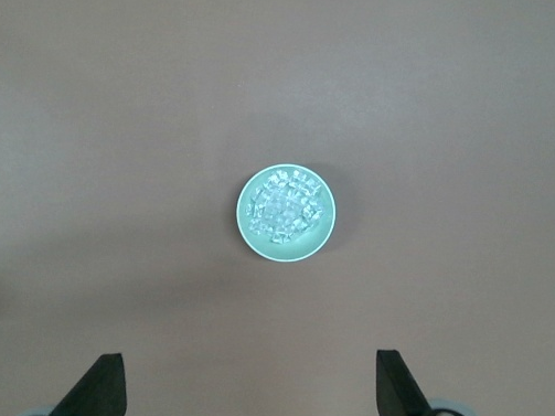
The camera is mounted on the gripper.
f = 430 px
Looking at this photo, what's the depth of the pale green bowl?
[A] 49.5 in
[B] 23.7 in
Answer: [B]
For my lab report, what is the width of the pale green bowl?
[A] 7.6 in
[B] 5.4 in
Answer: [B]
